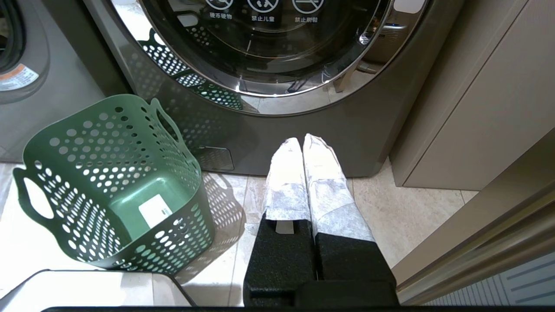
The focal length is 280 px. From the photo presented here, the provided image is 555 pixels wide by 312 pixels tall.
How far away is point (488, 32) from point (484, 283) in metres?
0.43

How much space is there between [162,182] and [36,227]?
36.8cm

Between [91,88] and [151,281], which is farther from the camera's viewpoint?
[91,88]

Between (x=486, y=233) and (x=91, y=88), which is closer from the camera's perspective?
(x=486, y=233)

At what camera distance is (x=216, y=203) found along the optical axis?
851 millimetres

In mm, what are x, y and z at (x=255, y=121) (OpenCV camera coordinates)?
(-60, -82, 692)

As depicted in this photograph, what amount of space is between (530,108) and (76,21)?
941 millimetres

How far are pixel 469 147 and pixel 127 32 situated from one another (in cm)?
79.9

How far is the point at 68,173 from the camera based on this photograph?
27.12 inches

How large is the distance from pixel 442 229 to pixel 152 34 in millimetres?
586

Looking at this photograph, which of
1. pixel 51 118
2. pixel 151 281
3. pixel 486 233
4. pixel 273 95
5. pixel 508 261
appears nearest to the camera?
pixel 508 261

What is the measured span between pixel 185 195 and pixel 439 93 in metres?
0.72

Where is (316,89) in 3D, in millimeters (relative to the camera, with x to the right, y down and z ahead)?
(75, -136, 583)

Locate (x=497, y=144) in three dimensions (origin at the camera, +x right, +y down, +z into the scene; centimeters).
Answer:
(52.4, -2.6, 67.6)

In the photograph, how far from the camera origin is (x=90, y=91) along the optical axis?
26.68 inches

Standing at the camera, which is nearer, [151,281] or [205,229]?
[151,281]

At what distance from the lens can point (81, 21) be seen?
1.857ft

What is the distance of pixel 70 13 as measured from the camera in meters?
0.55

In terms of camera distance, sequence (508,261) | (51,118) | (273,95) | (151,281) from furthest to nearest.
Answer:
1. (51,118)
2. (273,95)
3. (151,281)
4. (508,261)

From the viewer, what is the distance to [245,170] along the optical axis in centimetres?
86.8

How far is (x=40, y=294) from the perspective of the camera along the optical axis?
469 millimetres

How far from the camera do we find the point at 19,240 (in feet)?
2.57

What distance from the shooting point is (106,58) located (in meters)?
0.64
